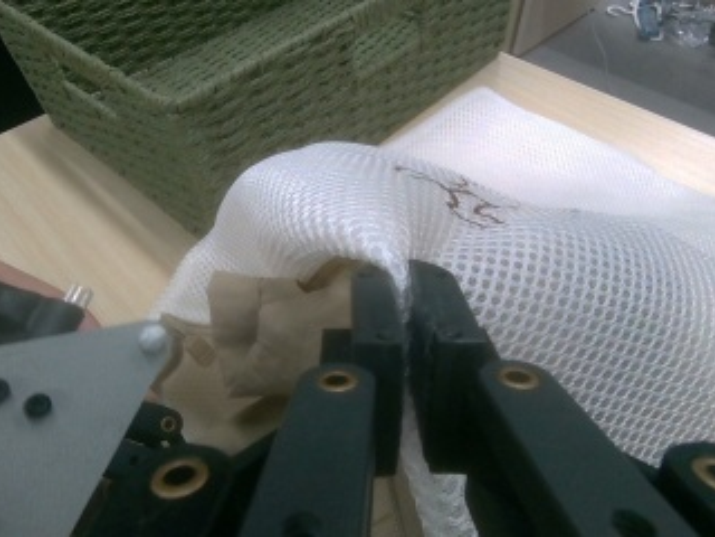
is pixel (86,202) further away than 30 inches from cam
no
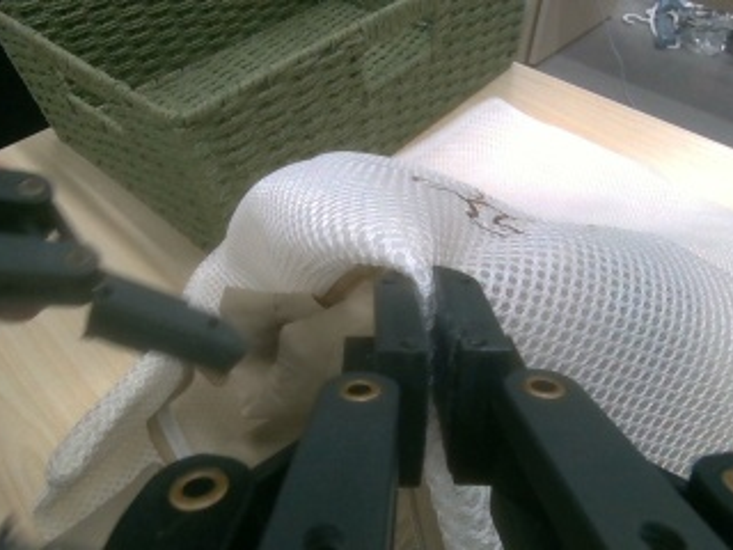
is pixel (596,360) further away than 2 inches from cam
yes
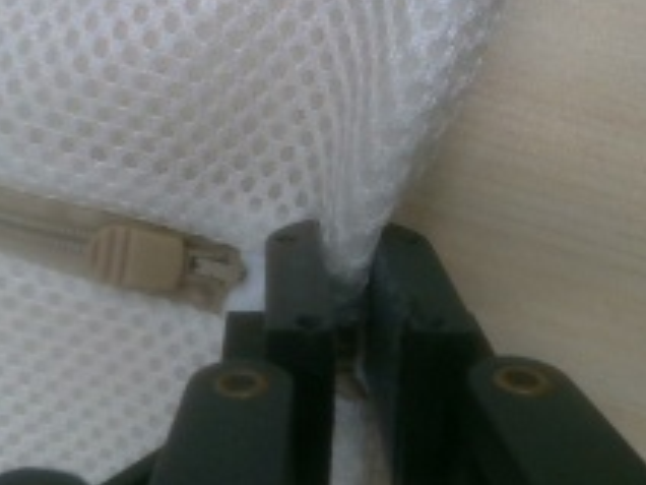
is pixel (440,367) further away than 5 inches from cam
no
